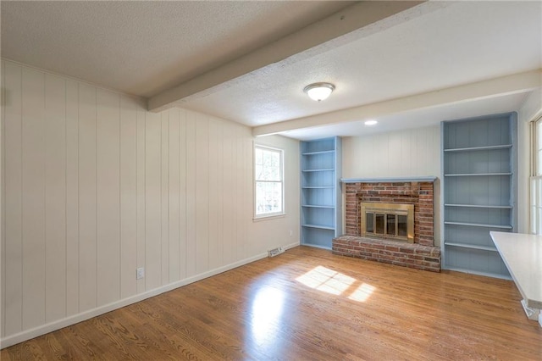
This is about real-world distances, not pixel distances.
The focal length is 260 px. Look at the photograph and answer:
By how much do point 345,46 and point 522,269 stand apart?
73.7 inches

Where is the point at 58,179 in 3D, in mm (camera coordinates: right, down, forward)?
(-2013, -12, 2438)

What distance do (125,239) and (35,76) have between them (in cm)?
177

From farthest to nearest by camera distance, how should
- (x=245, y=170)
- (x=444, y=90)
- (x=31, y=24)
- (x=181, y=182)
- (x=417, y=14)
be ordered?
(x=245, y=170) → (x=181, y=182) → (x=444, y=90) → (x=31, y=24) → (x=417, y=14)

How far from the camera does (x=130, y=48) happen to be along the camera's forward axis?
1.97 m

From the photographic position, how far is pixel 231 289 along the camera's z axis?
131 inches

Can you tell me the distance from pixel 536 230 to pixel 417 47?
2656 millimetres

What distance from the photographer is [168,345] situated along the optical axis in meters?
2.19

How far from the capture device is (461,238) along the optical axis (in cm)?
413

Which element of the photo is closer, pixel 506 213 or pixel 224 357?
pixel 224 357

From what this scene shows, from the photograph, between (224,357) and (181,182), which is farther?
(181,182)

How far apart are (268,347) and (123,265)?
1856 millimetres

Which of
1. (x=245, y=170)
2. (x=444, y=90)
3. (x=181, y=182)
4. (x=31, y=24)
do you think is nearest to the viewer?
(x=31, y=24)

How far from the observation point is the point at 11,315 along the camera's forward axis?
217cm

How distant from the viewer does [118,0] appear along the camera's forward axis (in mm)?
1457

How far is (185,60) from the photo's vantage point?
2168 mm

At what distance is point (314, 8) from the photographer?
61.2 inches

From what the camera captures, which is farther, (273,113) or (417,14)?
(273,113)

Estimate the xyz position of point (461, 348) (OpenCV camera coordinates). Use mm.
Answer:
(1567, 1379, 2107)

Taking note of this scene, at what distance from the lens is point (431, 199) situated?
14.3 feet

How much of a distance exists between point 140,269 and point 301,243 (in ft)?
11.9

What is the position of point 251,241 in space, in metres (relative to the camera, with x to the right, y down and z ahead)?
(-0.34, 1.10, 4.59)

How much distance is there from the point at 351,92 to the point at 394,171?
2.58 m
